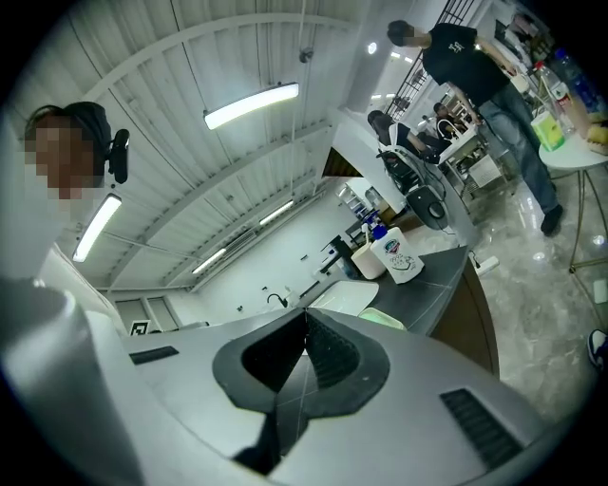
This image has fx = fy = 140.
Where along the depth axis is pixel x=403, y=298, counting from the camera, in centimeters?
approximately 24.1 centimeters
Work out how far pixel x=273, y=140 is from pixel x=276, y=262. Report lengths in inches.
approximately 131.2 inches
